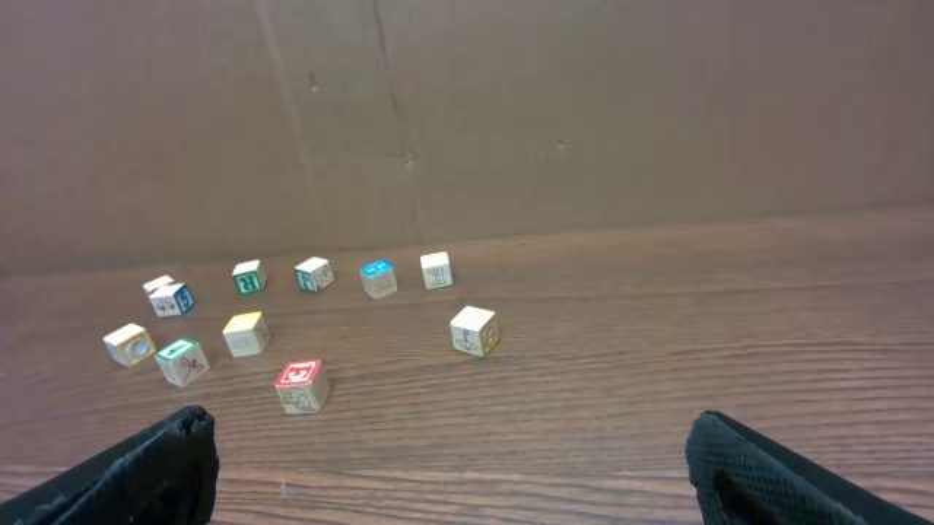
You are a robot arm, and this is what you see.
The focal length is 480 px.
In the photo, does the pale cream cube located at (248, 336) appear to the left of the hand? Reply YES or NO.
YES
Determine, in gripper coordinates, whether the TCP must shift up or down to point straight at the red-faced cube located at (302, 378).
You'd move down.
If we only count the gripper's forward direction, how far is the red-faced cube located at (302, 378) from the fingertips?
About 23 cm along the axis.
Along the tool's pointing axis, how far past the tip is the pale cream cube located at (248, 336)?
Roughly 31 cm.
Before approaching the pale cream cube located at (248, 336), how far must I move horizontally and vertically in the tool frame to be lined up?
Move 21 cm left and 18 cm down.
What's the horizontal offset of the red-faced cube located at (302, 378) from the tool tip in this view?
13 cm left, roughly.
